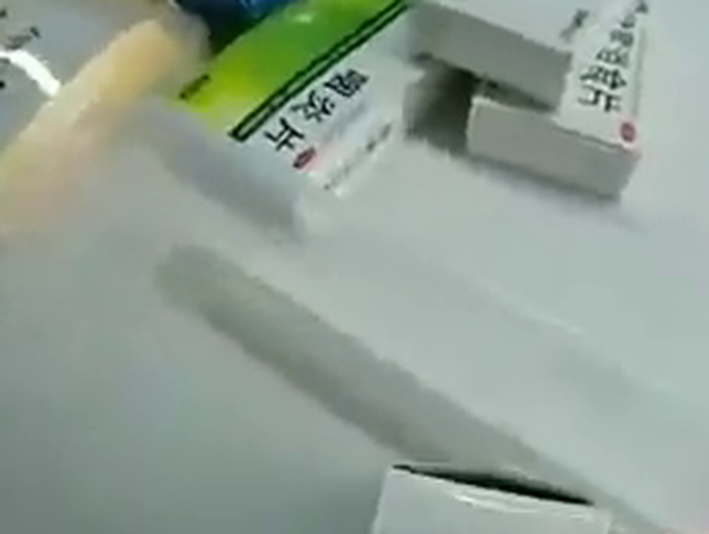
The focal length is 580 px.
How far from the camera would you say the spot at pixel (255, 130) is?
7.9 in
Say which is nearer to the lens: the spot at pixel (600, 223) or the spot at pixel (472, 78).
The spot at pixel (600, 223)
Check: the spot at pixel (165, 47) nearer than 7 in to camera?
No
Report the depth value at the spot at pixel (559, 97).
7.3 in
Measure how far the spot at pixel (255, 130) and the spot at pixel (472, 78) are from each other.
3.7 in
